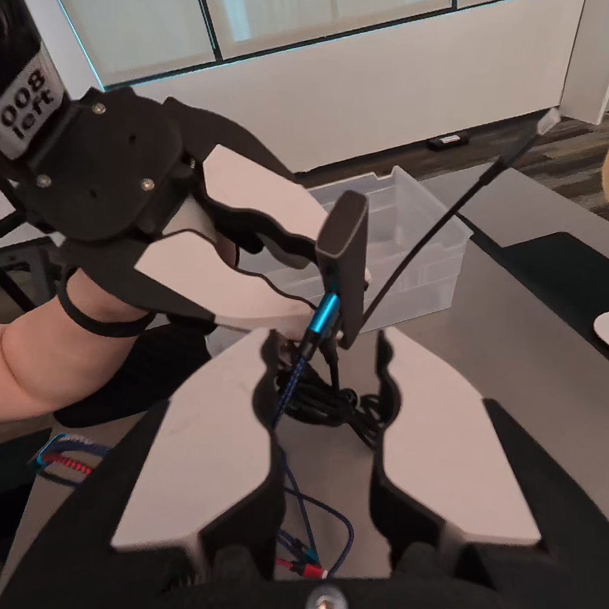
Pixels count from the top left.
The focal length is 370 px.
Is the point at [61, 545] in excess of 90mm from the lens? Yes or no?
no
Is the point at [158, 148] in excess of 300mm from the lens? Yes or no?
no
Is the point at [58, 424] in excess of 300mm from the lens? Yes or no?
yes
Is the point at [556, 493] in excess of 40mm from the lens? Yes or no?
yes
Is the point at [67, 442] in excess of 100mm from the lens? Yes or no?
yes
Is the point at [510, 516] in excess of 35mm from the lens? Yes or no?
yes
